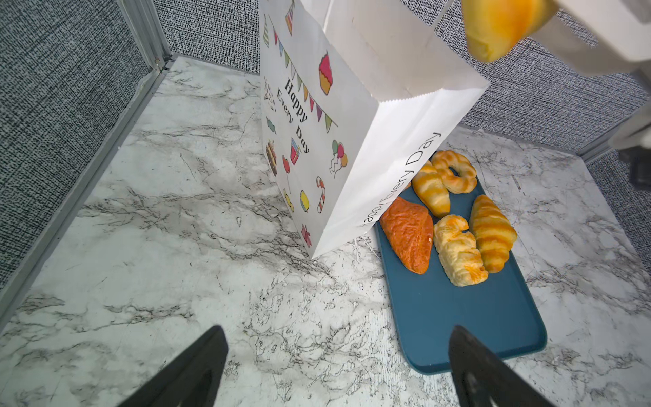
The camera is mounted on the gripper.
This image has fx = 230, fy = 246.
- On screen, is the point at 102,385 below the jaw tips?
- Yes.
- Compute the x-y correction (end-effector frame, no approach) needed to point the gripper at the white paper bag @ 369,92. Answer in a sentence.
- I'd say 2.2 cm right and 8.5 cm up.
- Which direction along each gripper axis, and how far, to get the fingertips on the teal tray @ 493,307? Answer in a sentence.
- In the end effector's own frame, reaching the teal tray @ 493,307 takes a move of 27.3 cm right, 22.6 cm down and 21.0 cm forward.
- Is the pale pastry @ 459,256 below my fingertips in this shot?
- No.
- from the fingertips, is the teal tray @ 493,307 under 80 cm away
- yes
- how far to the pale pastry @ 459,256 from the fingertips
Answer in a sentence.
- It's 33.9 cm.
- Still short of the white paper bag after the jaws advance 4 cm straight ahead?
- yes
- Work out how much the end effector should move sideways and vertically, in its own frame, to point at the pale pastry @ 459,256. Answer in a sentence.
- It's 20.4 cm right and 14.1 cm down in the gripper's frame.
